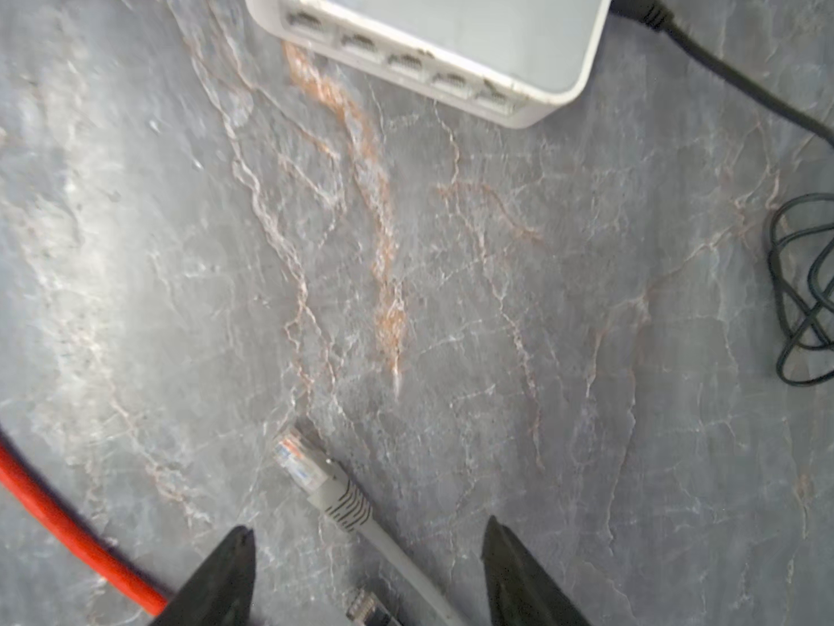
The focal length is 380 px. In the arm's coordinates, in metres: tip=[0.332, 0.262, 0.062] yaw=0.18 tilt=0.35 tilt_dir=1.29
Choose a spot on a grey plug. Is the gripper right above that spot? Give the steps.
Grey plug: at (307, 467)
Going straight down, the gripper lands at: (343, 453)
Error right in the image ≈ -0.013 m
Error up in the image ≈ 0.001 m
Image right, in the arm's axes = (cos(yaw), sin(yaw)) = (cos(0.18), sin(0.18)) = (0.984, 0.179)
Image up, in the arm's axes = (-sin(yaw), cos(yaw)) = (-0.179, 0.984)
Move = error right × image right + error up × image up = -0.013 × (0.984, 0.179) + 0.001 × (-0.179, 0.984) = (-0.013, -0.001) m
New position = tip + move = (0.332, 0.262) + (-0.013, -0.001) = (0.319, 0.261) m
Distance to move = √((-0.013)² + (-0.001)²) = 0.013 m
Lined up (within 0.02 m)? 0.013 < 0.02, so yes
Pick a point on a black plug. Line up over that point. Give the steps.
Black plug: at (378, 621)
Going straight down, the gripper lands at: (343, 453)
Error right in the image ≈ 0.011 m
Error up in the image ≈ -0.061 m
Image right, in the arm's axes = (cos(yaw), sin(yaw)) = (cos(0.18), sin(0.18)) = (0.984, 0.179)
Image up, in the arm's axes = (-sin(yaw), cos(yaw)) = (-0.179, 0.984)
Move = error right × image right + error up × image up = 0.011 × (0.984, 0.179) + (-0.061) × (-0.179, 0.984) = (0.022, -0.058) m
New position = tip + move = (0.332, 0.262) + (0.022, -0.058) = (0.354, 0.204) m
Distance to move = √(0.022² + (-0.058)²) = 0.062 m
Lined up already (within 0.02 m)? 0.062 ≥ 0.02, so no
